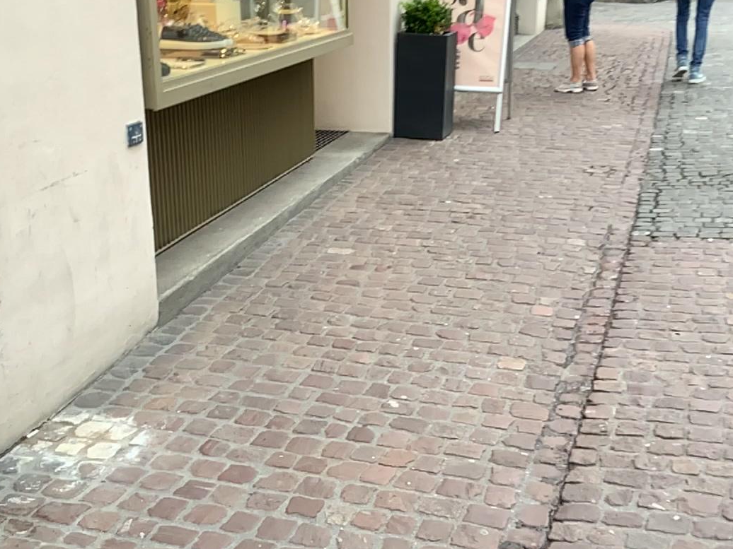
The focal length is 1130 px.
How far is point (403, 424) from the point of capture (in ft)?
11.1

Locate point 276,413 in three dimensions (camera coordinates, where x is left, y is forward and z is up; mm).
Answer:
(275, 3438, -427)

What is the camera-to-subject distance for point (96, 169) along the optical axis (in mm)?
3597

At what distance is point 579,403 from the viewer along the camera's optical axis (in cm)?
352

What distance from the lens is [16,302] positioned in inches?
125

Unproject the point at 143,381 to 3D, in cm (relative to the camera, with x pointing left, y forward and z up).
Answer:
(73, 366, -35)

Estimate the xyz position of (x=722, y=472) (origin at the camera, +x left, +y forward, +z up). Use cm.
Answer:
(-95, 302, -53)

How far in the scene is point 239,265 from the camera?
486 centimetres

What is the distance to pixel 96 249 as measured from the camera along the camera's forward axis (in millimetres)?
3639

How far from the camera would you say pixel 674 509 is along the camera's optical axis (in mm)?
2851

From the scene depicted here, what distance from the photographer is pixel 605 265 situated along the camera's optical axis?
16.1 feet

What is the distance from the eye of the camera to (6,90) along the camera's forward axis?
10.0ft
